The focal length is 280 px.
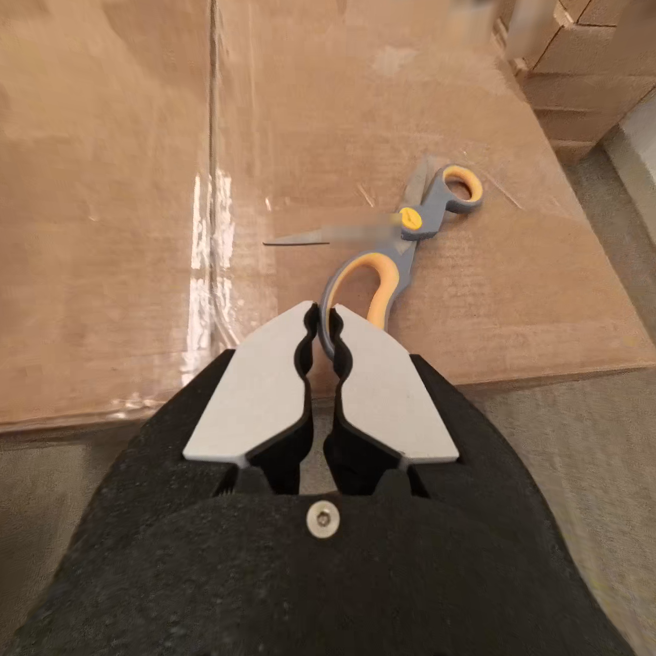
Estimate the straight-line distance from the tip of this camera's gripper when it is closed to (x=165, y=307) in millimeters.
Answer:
112

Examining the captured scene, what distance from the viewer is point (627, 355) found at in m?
0.209

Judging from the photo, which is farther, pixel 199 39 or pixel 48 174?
pixel 199 39

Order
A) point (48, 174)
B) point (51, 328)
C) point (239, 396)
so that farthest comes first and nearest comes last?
point (48, 174) → point (51, 328) → point (239, 396)

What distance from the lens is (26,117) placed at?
0.695 ft

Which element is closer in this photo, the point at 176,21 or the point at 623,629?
the point at 176,21

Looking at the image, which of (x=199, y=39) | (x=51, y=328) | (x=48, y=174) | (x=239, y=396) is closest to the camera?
(x=239, y=396)

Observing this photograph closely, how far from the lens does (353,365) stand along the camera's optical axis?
0.289 feet

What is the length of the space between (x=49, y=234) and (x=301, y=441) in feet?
0.768

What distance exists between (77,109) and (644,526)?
3.345ft

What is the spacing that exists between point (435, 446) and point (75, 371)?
0.205 meters

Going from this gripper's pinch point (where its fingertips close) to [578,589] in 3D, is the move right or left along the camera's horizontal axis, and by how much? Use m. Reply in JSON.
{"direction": "right", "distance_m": 0.043}

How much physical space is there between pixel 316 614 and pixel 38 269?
0.246 meters

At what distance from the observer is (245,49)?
25.7 centimetres

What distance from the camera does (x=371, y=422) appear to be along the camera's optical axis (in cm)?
7.1

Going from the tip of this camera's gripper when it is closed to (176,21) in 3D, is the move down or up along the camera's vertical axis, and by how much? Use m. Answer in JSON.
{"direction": "up", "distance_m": 0.280}

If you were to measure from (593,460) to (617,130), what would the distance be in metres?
0.989

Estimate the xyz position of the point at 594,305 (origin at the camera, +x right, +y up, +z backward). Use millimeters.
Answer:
(211, 18, -218)

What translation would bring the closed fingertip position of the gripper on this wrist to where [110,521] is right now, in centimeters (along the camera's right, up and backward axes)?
(-3.8, -4.6, 9.2)

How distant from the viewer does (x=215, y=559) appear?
43mm

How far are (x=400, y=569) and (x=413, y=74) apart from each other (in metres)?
0.383

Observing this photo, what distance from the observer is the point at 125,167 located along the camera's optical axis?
0.206m

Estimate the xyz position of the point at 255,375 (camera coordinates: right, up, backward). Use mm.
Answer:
(-22, -14, -83)

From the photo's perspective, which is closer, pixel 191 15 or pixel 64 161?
pixel 64 161

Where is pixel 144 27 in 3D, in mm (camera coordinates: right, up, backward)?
(-169, 277, -254)

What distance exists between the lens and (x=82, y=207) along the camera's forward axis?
194 millimetres

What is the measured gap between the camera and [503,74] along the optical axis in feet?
1.004
